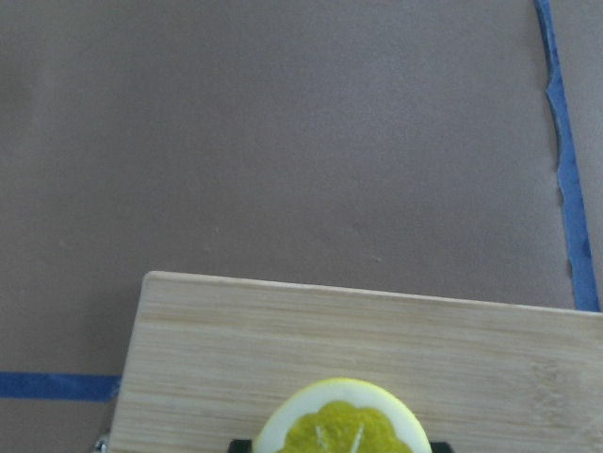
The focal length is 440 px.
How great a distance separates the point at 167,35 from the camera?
0.23m

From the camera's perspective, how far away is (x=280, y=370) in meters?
0.16

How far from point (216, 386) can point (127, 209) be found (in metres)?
0.09

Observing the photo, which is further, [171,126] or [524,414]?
[171,126]

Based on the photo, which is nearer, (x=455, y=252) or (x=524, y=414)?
(x=524, y=414)

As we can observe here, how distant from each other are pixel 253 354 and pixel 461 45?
0.18 meters

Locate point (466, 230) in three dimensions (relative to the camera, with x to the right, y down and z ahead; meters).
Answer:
(0.074, 0.003, 0.196)

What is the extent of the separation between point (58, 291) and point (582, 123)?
255 millimetres

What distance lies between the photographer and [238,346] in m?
0.17

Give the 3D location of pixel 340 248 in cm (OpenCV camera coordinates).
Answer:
(1.7, 1.0, 19.4)

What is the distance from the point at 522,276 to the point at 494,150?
0.199ft

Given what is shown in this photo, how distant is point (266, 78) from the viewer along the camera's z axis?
220 mm

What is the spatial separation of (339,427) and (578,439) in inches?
3.75

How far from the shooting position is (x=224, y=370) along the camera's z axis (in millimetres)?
164

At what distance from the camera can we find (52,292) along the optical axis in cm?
18.9

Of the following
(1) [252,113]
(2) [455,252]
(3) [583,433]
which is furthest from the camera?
(1) [252,113]

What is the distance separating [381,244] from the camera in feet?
0.64

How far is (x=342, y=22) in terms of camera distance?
0.754 feet

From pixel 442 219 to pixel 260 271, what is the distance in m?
0.09

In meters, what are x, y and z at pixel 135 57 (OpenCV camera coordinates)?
(-0.086, -0.087, 0.225)

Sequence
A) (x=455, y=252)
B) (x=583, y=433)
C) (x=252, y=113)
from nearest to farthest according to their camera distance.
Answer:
(x=583, y=433) < (x=455, y=252) < (x=252, y=113)

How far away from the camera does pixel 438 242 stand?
19.4cm
